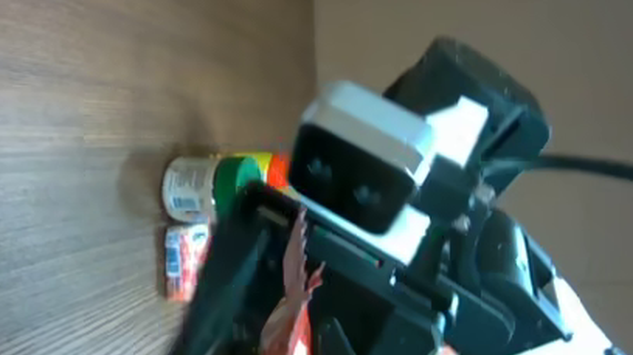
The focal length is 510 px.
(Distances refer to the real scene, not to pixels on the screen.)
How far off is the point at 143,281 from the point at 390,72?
2.230 feet

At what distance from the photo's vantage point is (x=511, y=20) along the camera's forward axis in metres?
0.940

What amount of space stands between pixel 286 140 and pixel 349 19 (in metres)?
0.322

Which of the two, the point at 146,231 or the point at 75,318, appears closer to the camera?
the point at 75,318

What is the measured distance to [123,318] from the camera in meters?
0.428

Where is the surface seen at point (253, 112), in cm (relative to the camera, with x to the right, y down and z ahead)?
(-8.9, -9.1, 69.9)

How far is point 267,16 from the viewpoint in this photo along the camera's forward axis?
75.5cm

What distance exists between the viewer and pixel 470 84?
21.6 cm

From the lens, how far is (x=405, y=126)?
0.157 meters

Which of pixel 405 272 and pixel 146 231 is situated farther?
pixel 146 231

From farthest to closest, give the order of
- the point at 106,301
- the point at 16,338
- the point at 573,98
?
the point at 573,98 → the point at 106,301 → the point at 16,338

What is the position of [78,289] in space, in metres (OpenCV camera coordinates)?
(-0.184, 0.086, 0.378)

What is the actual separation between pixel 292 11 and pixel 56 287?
2.088 feet

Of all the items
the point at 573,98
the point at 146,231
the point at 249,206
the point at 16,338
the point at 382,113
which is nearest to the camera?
the point at 382,113

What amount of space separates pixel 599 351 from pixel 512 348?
47 millimetres

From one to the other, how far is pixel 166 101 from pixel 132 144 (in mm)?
72

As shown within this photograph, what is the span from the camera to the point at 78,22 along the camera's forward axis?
378mm

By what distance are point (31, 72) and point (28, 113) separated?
1.17 inches

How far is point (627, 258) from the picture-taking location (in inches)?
36.71

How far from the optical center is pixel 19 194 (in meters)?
0.326

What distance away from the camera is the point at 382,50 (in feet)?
3.236

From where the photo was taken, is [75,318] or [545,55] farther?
[545,55]

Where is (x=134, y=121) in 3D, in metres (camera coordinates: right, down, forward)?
(-0.165, -0.050, 0.444)
